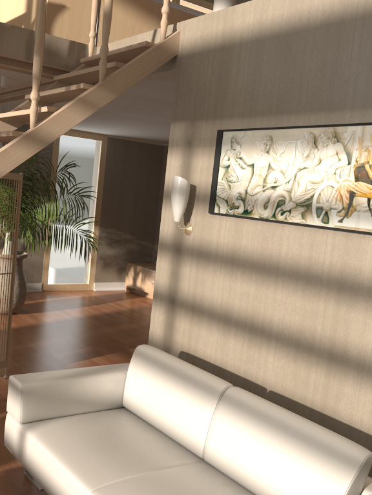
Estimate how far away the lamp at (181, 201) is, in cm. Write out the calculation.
Edges: (181, 177), (184, 232)
True size ≈ 34.0 cm
Apparent size = sqrt((184 - 181)^2 + (232 - 177)^2) = 55 px
Focal length ≈ 570 px
Distance = focal length * true size / apparent size = 570 * 34.0 / 55 = 352.4 cm
